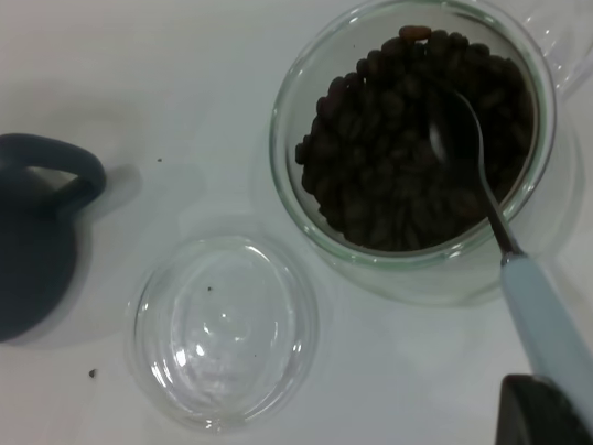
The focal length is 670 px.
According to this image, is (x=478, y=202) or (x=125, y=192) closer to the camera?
(x=478, y=202)

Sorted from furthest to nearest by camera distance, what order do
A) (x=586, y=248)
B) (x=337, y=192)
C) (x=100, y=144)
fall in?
(x=100, y=144) → (x=586, y=248) → (x=337, y=192)

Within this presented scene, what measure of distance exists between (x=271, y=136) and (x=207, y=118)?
11.0 centimetres

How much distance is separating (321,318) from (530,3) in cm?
15.3

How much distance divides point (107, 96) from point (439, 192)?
210mm

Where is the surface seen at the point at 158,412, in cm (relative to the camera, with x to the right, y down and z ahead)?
(-6.2, 8.5, 30.1)

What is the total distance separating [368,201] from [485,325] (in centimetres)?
7.9

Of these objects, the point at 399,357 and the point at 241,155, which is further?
the point at 241,155

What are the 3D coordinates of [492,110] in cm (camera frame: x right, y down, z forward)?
(5.9, -3.4, 20.2)

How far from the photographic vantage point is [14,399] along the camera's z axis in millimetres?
333

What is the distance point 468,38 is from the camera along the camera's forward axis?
0.21 m

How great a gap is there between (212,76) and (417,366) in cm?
16.7

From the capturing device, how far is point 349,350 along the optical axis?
27.2 cm

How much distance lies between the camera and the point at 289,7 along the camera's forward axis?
0.32m

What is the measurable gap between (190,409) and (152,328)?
0.04 meters

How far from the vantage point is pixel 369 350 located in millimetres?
269

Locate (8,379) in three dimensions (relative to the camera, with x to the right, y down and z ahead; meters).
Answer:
(-0.143, 0.078, 0.337)

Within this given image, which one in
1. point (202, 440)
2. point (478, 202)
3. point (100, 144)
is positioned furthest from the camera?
point (100, 144)

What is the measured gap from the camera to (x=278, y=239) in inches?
11.60

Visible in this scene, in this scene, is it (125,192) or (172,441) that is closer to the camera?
(172,441)

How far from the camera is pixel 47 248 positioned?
31.2 centimetres

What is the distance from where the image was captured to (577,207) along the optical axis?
25.0cm

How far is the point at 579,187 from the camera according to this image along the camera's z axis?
25.1 cm
